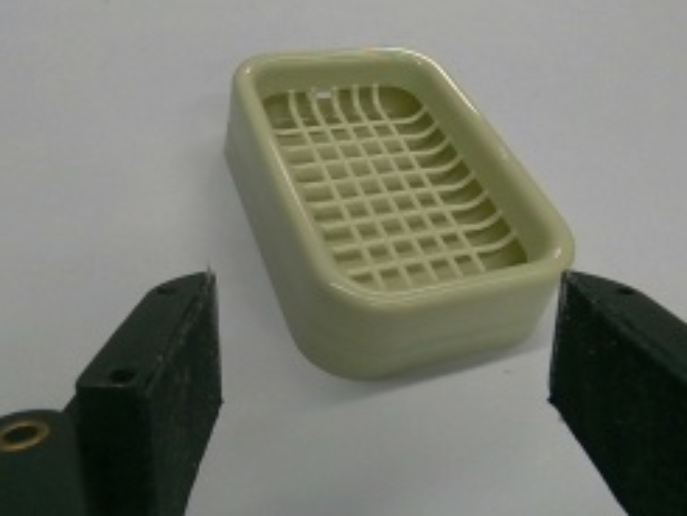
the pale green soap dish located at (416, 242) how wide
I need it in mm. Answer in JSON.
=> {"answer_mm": 89}
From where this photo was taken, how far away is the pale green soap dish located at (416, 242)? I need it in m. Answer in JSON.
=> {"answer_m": 0.194}
